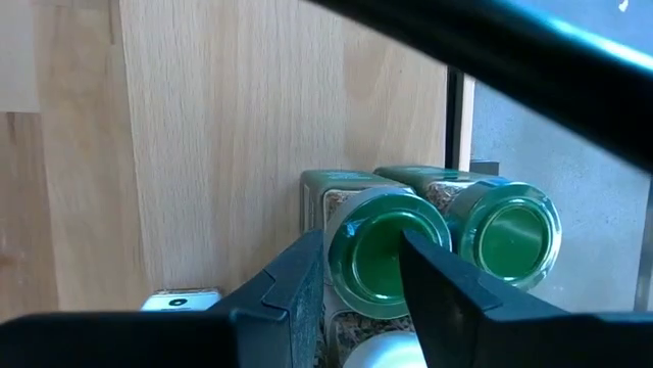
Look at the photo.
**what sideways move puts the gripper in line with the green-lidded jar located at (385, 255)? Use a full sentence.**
Centering the tool tip on the green-lidded jar located at (385, 255) calls for a sideways translation of 0.007 m to the right.

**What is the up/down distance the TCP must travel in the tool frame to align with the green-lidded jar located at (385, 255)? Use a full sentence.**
For the arm to point straight at the green-lidded jar located at (385, 255), its up/down shift in the gripper's own frame is 0.003 m down.

